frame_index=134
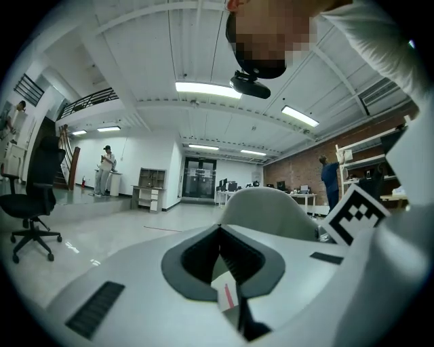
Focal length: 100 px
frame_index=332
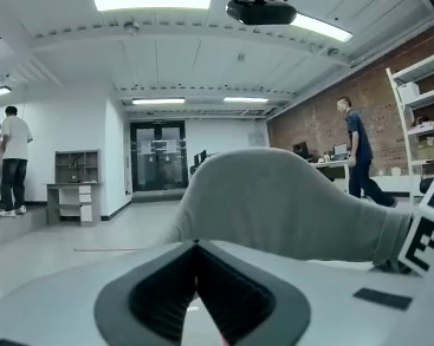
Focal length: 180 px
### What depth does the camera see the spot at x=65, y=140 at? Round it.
2.6 m.

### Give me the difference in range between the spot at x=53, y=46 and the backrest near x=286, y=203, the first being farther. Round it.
1.1 m.

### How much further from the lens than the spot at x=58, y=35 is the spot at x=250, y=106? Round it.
3.2 m.

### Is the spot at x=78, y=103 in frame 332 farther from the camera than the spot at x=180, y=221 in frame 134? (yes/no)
Yes.

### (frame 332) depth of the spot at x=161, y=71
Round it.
3.2 m.

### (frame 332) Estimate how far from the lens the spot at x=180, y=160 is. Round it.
4.6 m.

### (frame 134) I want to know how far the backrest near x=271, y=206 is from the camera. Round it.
0.3 m.

